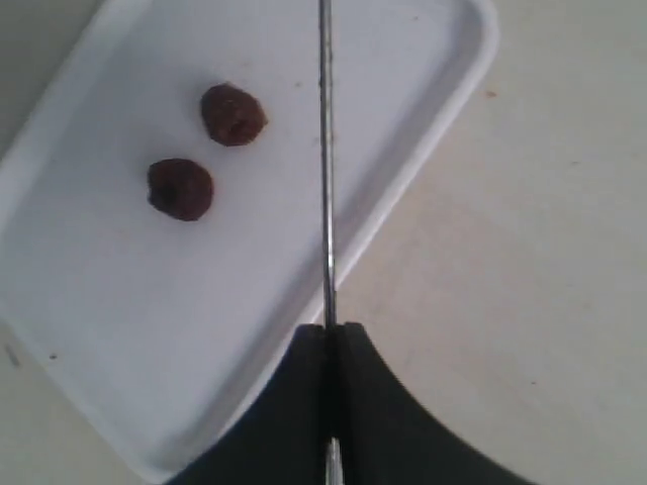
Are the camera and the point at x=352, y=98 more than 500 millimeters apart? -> no
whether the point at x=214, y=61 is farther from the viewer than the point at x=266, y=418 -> yes
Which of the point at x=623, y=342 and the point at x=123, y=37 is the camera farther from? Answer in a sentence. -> It's the point at x=123, y=37.
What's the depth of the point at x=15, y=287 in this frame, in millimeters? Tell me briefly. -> Roughly 269 millimeters from the viewpoint.
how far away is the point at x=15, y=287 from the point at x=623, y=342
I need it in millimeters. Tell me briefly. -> About 285 millimeters apart.
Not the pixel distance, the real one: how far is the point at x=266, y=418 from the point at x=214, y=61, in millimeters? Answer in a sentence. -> It's about 212 millimeters.
